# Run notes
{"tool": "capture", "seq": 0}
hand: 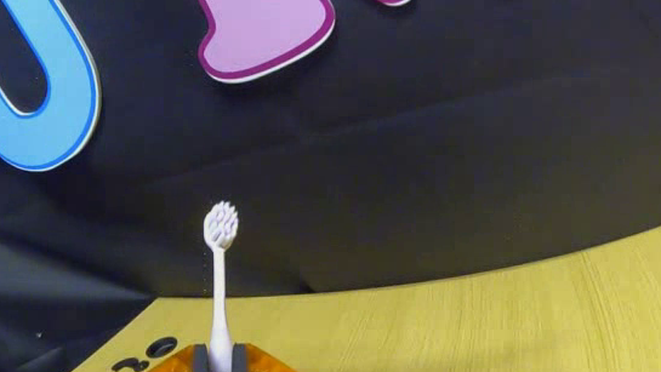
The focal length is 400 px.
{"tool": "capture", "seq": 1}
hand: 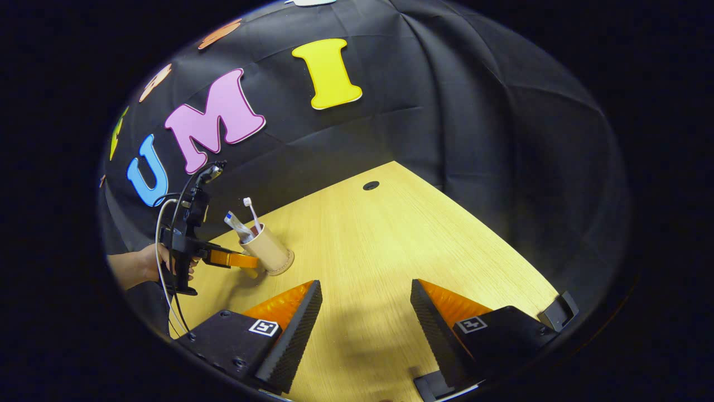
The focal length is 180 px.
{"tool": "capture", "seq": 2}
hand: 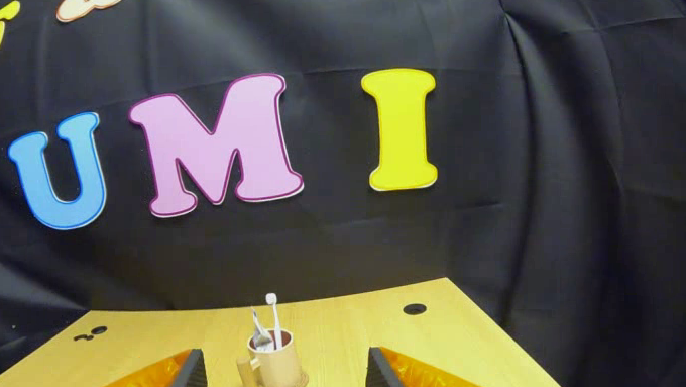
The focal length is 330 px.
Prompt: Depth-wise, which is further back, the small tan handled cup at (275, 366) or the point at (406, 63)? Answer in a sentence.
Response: Of the pair the small tan handled cup at (275, 366) and the point at (406, 63), the one farther out is the point at (406, 63).

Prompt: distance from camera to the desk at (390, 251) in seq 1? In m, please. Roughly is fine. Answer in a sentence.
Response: From where the picture was taken, the desk at (390, 251) in seq 1 is about 0.31 metres away.

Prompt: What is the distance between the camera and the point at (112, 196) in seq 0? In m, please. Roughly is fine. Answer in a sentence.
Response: From the lens, the point at (112, 196) in seq 0 is about 0.43 metres away.

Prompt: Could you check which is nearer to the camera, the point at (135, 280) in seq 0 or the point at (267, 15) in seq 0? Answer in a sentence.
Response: Between the point at (135, 280) in seq 0 and the point at (267, 15) in seq 0, the lens is nearest to the point at (267, 15) in seq 0.

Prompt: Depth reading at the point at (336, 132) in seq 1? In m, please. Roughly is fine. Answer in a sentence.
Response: The distance between the lens and the point at (336, 132) in seq 1 is 0.54 metres.

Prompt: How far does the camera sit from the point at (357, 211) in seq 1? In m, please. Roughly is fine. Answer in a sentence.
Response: Looking through the camera, the point at (357, 211) in seq 1 is about 0.45 metres away.

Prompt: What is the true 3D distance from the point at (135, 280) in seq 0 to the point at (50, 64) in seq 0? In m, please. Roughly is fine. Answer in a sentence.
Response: The distance separating the point at (135, 280) in seq 0 and the point at (50, 64) in seq 0 is roughly 0.41 metres.

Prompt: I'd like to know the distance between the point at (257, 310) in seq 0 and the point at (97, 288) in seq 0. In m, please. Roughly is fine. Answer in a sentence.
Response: The point at (97, 288) in seq 0 lies at a distance from the point at (257, 310) in seq 0 of about 0.32 metres.

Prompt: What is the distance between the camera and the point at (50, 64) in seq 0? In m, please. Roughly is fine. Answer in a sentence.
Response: The camera is separated from the point at (50, 64) in seq 0 by 0.32 metres.

